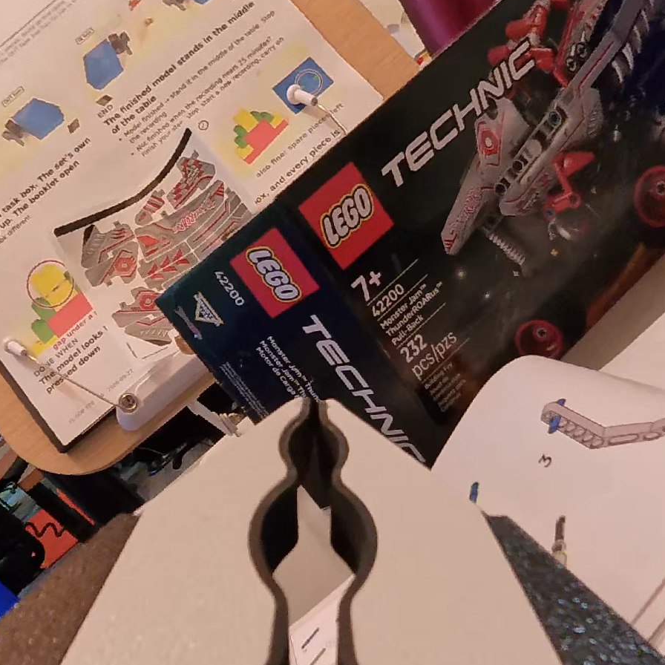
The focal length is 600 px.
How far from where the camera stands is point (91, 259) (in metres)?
0.37

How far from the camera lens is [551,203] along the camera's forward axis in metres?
0.29

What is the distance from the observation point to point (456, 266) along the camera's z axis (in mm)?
274

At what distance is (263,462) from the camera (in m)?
0.11

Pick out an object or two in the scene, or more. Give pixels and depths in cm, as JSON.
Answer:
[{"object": "wooden board", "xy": [315, 1], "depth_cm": 43.2}, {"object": "upright dark Lego box", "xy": [531, 218], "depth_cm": 28.9}]

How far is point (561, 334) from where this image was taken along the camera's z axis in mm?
297

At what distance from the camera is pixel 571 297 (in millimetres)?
299
